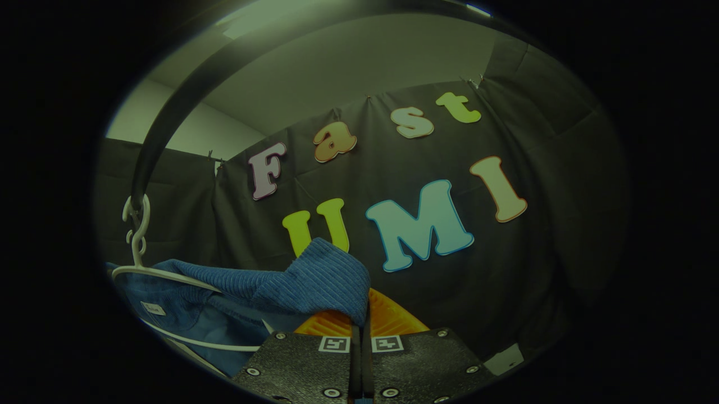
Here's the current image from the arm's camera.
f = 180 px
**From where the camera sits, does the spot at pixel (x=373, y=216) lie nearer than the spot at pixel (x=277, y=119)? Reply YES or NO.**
YES

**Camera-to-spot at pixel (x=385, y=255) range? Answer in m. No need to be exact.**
0.67 metres

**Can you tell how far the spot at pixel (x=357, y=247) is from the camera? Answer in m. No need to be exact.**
0.72 metres

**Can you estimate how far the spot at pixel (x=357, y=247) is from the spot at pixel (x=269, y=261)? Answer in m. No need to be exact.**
0.46 metres

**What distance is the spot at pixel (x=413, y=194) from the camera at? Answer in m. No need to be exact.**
0.70 metres

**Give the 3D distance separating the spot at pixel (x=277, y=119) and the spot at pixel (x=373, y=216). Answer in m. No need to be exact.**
2.65 metres

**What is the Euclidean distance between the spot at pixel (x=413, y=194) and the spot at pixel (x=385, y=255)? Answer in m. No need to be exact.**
0.29 metres

